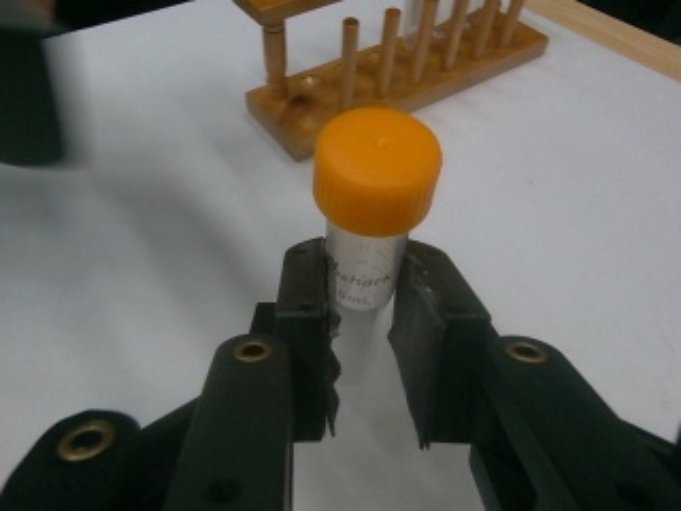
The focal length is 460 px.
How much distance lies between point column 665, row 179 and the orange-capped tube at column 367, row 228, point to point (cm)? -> roughly 31.2 centimetres
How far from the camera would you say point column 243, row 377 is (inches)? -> roughly 2.5 inches
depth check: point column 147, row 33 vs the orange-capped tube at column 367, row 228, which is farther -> point column 147, row 33
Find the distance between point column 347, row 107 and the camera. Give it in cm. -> roughly 30.2 centimetres
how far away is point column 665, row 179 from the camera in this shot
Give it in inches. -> roughly 11.8 inches
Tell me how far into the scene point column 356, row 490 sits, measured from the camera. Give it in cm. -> roughly 18.2 centimetres
